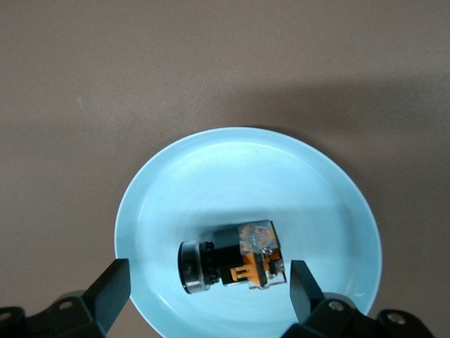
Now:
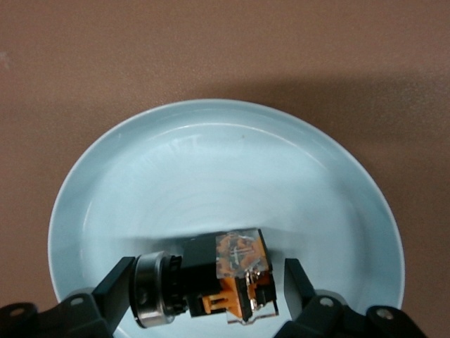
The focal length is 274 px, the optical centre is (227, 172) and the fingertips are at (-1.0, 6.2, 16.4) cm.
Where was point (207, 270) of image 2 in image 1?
[233, 250]
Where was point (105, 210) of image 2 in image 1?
[153, 208]
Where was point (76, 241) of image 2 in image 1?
[133, 231]
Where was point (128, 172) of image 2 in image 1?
[170, 181]
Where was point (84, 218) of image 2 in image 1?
[139, 215]
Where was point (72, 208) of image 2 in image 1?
[130, 209]
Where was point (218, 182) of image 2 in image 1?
[238, 186]
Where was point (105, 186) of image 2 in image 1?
[153, 192]
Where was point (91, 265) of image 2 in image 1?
[143, 249]
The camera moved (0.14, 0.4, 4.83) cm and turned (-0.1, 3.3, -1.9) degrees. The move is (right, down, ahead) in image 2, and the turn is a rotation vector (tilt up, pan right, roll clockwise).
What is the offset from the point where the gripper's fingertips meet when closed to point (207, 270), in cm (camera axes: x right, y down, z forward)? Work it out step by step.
Match in image 1: (233, 250)
Lens distortion: small
With the camera's turn undone = (233, 250) rotated by (0.1, -3.3, 1.9) degrees = (215, 249)
Shift in y = 249 − 270 = -21 px
Pixels from centre = 249 − 172 = 77 px
Depth = (focal length × move down − pixels from centre × move ahead) / shift = (274 × 0.4 − 77 × 4.83) / (-21) = (109.6 − 371.91) / (-21) = -262.31 / (-21) = 12.5 cm
Right of the camera = (x − centre x) × depth / focal length = (207 − 227) × 12.5 / 274 = -0.9 cm
Down from the camera = (y − centre y) × depth / focal length = (270 − 172) × 12.5 / 274 = 4.5 cm
Offset = (right, down, depth) − fingertips = (-0.9, 4.5, 12.5) − (-1.0, 6.2, 16.4) = (0.1, -1.7, -3.9) cm
Is that point where the fingertips would close? no
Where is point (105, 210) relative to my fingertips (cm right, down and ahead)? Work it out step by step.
Match in image 1: (153, 208)
Lens distortion: small
With the camera's turn undone = (153, 208) rotated by (0.1, -3.3, 1.9) degrees = (135, 205)
Shift in x = 135 − 105 = 30 px
Pixels from centre = 135 − 227 = -92 px
Depth = (focal length × move right − pixels from centre × move ahead) / shift = (274 × 0.14 − (-92) × 4.83) / 30 = (38.36 − (-444.36)) / 30 = 482.72 / 30 = 16.1 cm
Right of the camera = (x − centre x) × depth / focal length = (105 − 227) × 16.1 / 274 = -7.2 cm
Down from the camera = (y − centre y) × depth / focal length = (210 − 172) × 16.1 / 274 = 2.2 cm
Offset = (right, down, depth) − fingertips = (-7.2, 2.2, 16.1) − (-1.0, 6.2, 16.4) = (-6.2, -4.0, -0.3) cm
Is that point where the fingertips would close? no
